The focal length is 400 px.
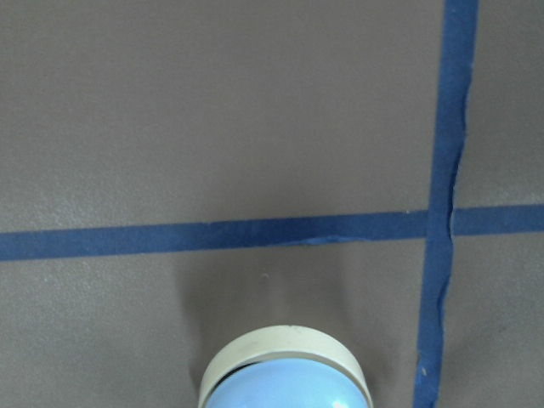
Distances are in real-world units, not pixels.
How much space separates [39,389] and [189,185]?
0.340 ft

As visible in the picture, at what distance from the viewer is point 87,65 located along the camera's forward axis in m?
0.116

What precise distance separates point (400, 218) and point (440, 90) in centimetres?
4.4

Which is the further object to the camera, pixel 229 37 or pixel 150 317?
pixel 150 317

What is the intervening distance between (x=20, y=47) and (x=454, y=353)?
18.3 centimetres

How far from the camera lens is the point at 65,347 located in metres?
0.148

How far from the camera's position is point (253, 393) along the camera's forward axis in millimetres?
128

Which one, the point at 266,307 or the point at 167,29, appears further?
the point at 266,307

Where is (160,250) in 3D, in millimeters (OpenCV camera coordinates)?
(-39, 15, 138)

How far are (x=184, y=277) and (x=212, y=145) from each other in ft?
0.160

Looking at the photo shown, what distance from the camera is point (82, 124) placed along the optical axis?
0.122 meters

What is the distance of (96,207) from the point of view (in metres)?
0.131

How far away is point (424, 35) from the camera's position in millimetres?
118

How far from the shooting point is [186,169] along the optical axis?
128 mm

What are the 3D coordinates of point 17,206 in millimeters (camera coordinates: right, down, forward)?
(-84, 0, 130)

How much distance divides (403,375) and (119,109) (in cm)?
14.4

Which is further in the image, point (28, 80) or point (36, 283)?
point (36, 283)

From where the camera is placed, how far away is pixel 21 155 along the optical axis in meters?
0.124

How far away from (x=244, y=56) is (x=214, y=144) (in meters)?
0.028

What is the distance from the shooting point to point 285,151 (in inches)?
5.03

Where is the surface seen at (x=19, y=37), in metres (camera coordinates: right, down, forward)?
(-0.073, -0.049, 0.113)
